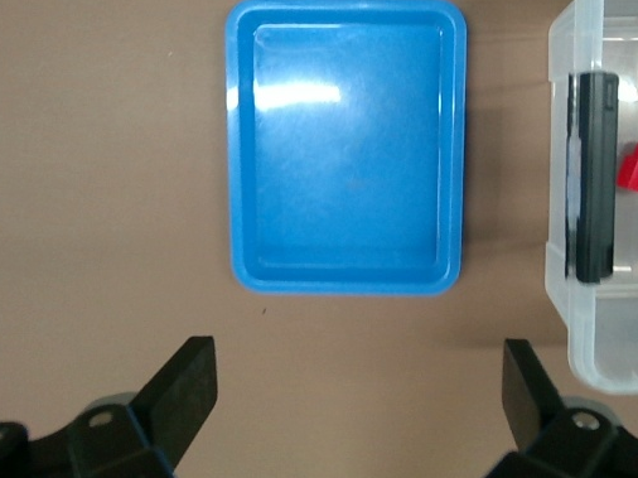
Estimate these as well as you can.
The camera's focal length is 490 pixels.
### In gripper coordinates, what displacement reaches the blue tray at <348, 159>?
It's 39 millimetres to the left, 54 millimetres up and 417 millimetres forward in the gripper's frame.

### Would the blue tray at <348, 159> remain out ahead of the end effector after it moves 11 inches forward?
yes

